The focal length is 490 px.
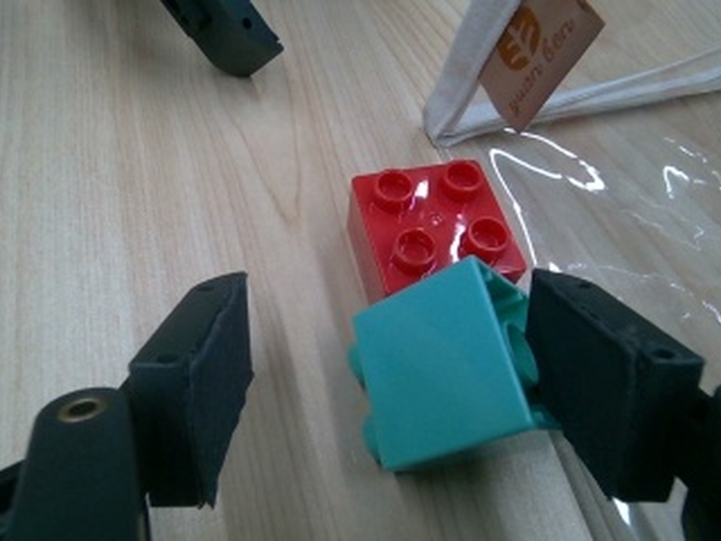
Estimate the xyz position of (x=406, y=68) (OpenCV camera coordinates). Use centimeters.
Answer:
(1.5, -6.7, 16.3)

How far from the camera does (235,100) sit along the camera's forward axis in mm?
148

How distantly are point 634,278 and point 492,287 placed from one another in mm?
60

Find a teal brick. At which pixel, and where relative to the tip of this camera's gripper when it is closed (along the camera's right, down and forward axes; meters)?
(438, 377), offset (0.008, 0.013, -0.024)

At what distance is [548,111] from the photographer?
0.15 m

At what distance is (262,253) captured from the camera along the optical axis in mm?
123

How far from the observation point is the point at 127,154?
0.14 meters

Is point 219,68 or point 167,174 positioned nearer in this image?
point 167,174

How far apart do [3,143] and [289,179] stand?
0.266ft

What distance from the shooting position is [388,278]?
0.334 feet

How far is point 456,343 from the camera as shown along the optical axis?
88 mm

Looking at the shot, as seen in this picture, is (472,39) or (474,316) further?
(472,39)

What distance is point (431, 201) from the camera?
0.11 m

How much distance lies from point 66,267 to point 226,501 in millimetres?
68

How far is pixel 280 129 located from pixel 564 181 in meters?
0.08

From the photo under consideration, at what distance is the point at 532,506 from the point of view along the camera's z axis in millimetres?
99

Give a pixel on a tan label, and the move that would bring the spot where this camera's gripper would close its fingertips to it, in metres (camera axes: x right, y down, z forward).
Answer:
(539, 43), offset (0.031, -0.053, -0.011)

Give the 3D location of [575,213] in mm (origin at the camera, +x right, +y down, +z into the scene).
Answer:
(59, -16, 137)

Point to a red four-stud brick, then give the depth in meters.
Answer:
[433,226], 0.108 meters

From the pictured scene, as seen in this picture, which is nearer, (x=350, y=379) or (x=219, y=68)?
(x=350, y=379)
